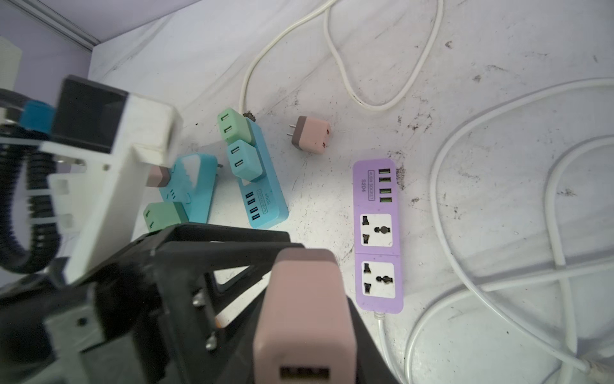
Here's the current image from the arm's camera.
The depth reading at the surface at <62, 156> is 4.0 inches.
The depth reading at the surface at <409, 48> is 11.6 inches.
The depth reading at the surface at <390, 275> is 9.1 inches.
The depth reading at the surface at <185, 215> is 13.1 inches.
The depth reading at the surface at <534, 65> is 9.6 inches.
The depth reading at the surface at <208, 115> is 15.9 inches.
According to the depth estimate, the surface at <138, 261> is 3.8 inches from the camera.
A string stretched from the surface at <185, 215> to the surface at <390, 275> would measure 11.7 inches.
